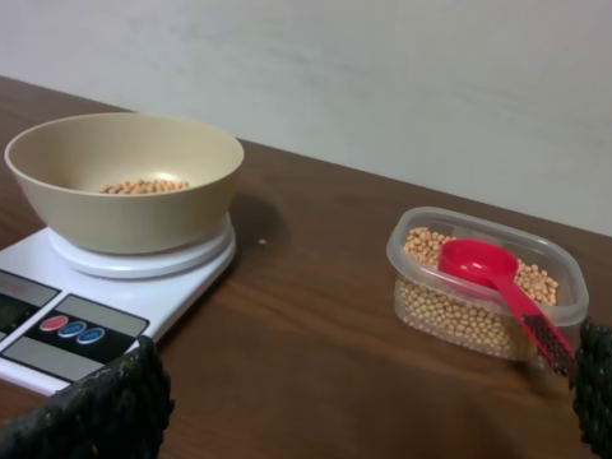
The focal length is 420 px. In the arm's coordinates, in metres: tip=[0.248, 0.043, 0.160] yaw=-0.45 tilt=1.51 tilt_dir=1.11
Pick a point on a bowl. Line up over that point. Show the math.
Bowl: at (124, 217)
Going straight down, the gripper lands: below the picture
Error right in the picture: about -0.148 m
Error up in the picture: about 0.178 m
Picture right, in the arm's axes = (cos(yaw), sin(yaw)) = (cos(-0.45), sin(-0.45)) = (0.900, -0.435)
Picture up, in the arm's axes = (-sin(yaw), cos(yaw)) = (0.435, 0.900)
Move = error right * picture right + error up * picture up = -0.148 * (0.900, -0.435) + 0.178 * (0.435, 0.900) = (-0.056, 0.225) m
Target = tip + move = (0.248, 0.043) + (-0.056, 0.225) = (0.192, 0.268) m
Distance to move = sqrt((-0.056)^2 + 0.225^2) = 0.232 m
Lined up before moving (within 0.02 m)? 0.232 >= 0.02, so no
